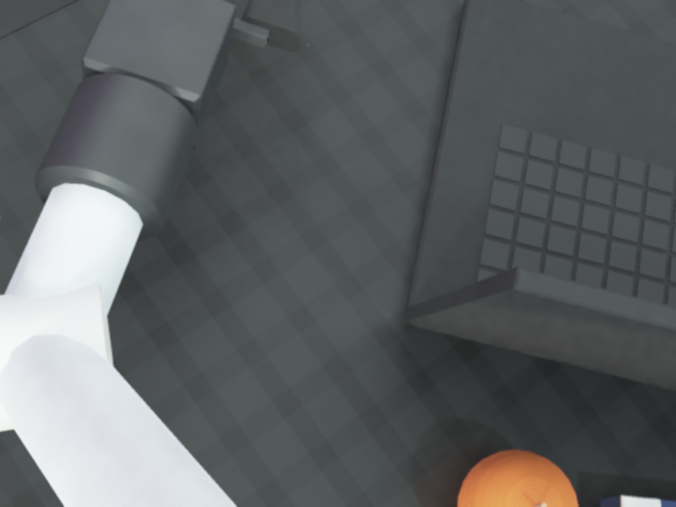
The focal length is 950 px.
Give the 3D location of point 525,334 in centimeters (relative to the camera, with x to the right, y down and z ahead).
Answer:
(8.9, 3.8, 44.6)

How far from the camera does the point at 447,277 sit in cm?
53.3

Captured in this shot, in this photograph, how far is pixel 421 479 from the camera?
0.506 meters

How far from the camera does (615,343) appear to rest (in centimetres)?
40.1

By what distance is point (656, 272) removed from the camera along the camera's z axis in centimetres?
55.3

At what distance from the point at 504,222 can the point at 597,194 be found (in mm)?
63

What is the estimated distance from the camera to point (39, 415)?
1.057ft

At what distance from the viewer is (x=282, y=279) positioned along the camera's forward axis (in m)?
0.530

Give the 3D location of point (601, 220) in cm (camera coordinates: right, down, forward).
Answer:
(15.6, -1.9, 55.9)

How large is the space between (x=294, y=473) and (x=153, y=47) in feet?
0.747

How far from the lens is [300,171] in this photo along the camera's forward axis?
553 mm

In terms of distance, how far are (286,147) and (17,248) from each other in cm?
16.1

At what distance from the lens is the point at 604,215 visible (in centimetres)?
56.0

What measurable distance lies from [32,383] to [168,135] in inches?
4.99

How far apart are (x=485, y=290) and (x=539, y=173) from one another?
22.1cm

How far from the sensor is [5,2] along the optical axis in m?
1.267

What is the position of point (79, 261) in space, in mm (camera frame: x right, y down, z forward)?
(-102, 3, 377)

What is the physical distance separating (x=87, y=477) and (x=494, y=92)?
1.222 feet
